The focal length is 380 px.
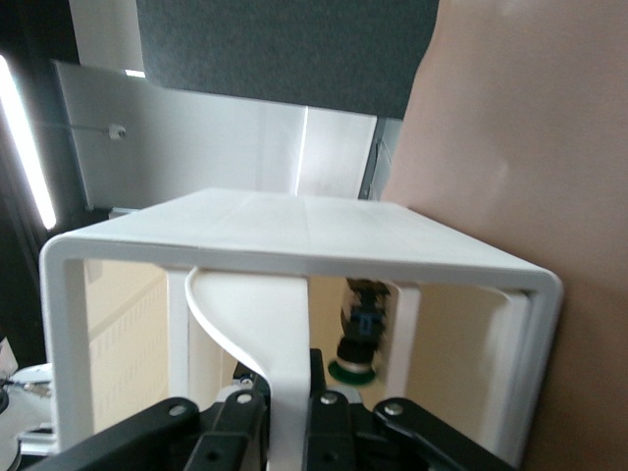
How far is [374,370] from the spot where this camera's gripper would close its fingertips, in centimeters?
14.8

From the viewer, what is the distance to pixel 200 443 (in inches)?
3.56

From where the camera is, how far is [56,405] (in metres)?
0.222

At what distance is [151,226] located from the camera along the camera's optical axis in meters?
0.241

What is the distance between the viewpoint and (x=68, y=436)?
0.746 feet

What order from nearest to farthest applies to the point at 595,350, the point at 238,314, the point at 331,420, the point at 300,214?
the point at 331,420, the point at 238,314, the point at 595,350, the point at 300,214

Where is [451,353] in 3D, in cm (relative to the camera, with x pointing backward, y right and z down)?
(-30.8, 11.0, 9.3)

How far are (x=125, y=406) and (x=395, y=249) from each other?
9.38 inches

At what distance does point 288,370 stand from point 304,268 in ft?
0.286

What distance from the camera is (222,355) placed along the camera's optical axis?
0.754 feet

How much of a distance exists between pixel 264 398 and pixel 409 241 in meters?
0.175

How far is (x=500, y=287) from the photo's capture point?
221 millimetres

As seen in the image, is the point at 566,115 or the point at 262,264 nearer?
the point at 262,264

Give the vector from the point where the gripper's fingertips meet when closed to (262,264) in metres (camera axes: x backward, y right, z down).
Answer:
(-0.045, -0.020, -0.049)

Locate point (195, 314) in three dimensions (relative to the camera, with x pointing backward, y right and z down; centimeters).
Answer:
(-17.2, -5.5, 3.4)

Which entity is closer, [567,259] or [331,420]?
[331,420]

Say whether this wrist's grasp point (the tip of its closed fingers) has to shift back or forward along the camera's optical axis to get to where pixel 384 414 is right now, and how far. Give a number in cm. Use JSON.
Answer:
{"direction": "back", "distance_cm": 5.6}

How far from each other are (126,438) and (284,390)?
0.047 meters

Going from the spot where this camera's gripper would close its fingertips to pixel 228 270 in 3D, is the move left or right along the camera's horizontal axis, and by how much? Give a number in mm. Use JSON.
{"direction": "left", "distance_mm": 39}

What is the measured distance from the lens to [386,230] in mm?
310

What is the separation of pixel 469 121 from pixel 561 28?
0.417 ft

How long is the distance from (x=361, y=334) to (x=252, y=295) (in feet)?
0.400

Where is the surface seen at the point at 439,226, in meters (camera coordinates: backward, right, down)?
(-0.361, 0.116, -0.013)

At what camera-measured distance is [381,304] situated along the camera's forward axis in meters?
0.280

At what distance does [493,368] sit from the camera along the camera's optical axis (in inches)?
9.88

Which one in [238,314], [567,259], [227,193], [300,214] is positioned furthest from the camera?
[227,193]
